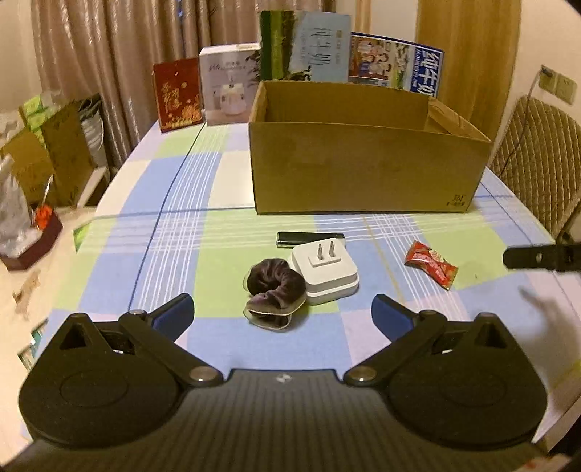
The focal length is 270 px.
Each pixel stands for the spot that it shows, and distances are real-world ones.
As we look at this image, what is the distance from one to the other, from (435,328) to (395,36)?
3.200 ft

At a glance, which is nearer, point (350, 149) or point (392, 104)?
point (350, 149)

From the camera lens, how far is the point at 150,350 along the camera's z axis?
6.7 centimetres

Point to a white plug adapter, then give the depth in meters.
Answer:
(325,271), 0.262 meters

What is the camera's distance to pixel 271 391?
54 millimetres

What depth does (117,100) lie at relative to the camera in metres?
1.230

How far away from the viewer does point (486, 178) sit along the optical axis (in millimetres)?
460

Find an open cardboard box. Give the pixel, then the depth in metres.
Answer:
(363, 153), 0.303 metres

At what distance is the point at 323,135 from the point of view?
0.288 metres

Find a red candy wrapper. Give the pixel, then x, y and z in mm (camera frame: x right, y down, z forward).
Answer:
[430, 263], at (169, 37, 282)

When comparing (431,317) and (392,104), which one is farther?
(392,104)

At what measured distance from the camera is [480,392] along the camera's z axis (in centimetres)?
4.3

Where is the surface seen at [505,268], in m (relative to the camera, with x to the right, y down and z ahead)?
(0.316, 0.054, 0.292)

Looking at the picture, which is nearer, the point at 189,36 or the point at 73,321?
the point at 73,321

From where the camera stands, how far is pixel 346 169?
321 mm

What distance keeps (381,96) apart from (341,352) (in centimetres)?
44.5

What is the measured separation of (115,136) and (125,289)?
1.521m

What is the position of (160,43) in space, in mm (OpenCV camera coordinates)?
(-678, -1025, 1092)

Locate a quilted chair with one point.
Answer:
(541, 156)

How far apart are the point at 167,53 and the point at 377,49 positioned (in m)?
1.202

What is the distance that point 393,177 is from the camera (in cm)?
32.9

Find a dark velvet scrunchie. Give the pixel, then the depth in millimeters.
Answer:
(274, 291), 232 millimeters

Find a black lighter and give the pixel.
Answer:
(311, 240)
